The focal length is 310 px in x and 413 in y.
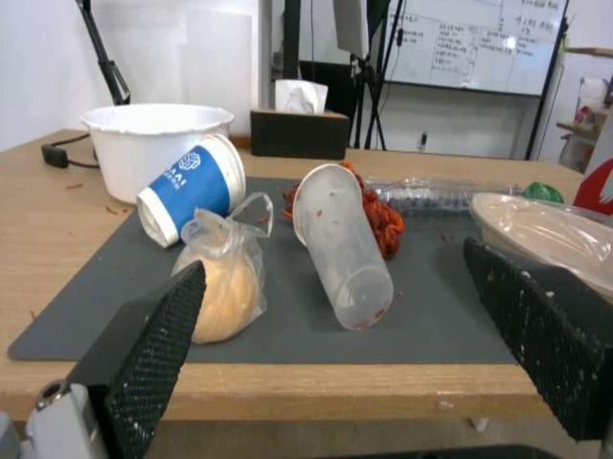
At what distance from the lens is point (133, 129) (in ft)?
1.828

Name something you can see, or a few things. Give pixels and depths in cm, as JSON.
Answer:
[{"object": "lump bag", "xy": [220, 287], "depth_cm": 25.8}, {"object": "cup", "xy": [339, 255], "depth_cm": 28.6}]

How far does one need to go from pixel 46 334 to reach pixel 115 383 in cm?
26.9

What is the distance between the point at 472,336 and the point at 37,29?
973 millimetres

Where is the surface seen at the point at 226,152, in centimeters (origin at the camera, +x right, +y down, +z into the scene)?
(-10.6, -8.1, 42.0)

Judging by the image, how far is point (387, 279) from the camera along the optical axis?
10.82 inches

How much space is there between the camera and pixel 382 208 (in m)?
0.453

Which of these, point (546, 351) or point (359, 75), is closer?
point (546, 351)

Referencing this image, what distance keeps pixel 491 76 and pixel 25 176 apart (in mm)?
2955

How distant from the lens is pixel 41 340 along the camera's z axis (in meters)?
0.259

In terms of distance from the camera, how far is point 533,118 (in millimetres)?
2847

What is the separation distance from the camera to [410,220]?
19.73 inches

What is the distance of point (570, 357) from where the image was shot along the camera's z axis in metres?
0.071

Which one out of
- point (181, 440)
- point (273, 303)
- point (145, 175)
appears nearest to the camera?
point (273, 303)

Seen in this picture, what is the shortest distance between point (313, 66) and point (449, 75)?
109.0cm

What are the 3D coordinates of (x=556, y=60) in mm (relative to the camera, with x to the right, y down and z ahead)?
(2070, -1062, 2543)

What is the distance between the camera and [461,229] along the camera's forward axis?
485 millimetres

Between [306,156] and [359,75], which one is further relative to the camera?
[359,75]
